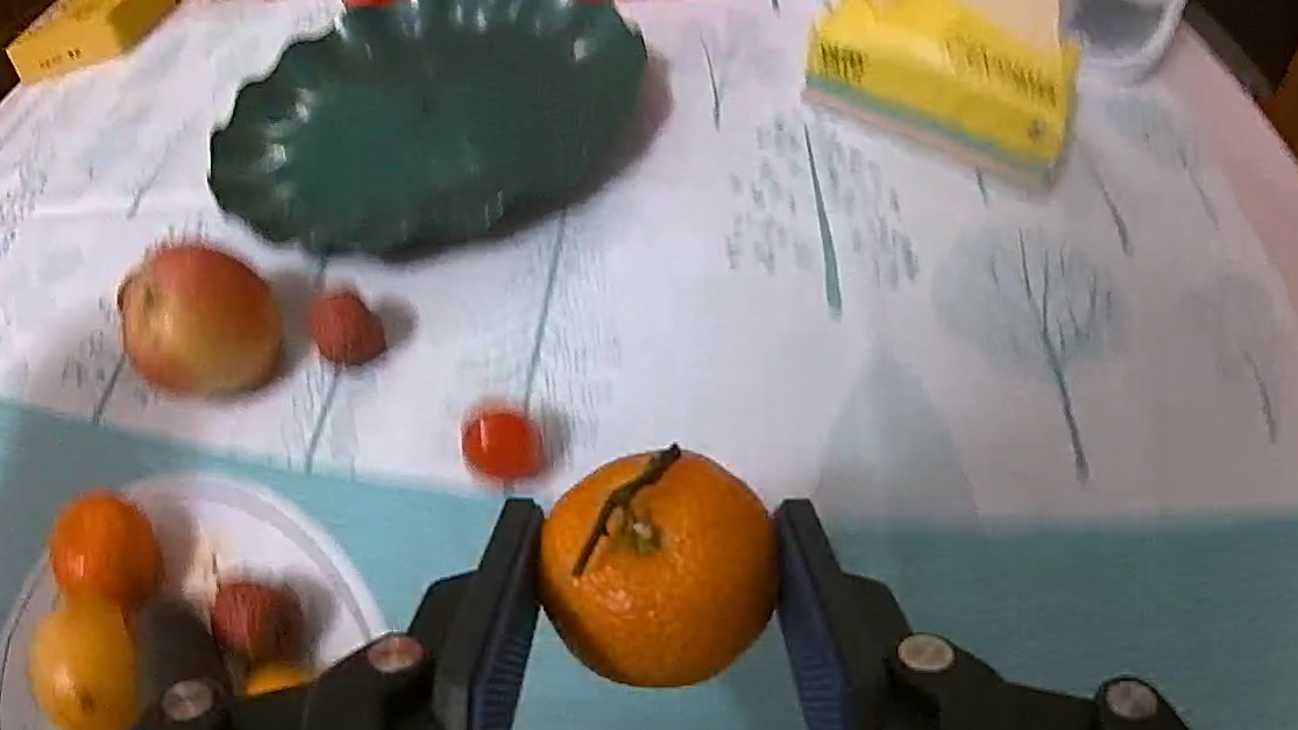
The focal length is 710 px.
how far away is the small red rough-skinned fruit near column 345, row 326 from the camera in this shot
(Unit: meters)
0.250 meters
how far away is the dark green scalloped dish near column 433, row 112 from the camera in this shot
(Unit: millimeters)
361 millimeters
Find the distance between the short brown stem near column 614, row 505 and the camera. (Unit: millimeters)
100 millimeters
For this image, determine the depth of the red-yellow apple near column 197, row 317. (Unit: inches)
8.8 inches
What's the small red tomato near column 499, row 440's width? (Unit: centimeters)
2.6 centimeters
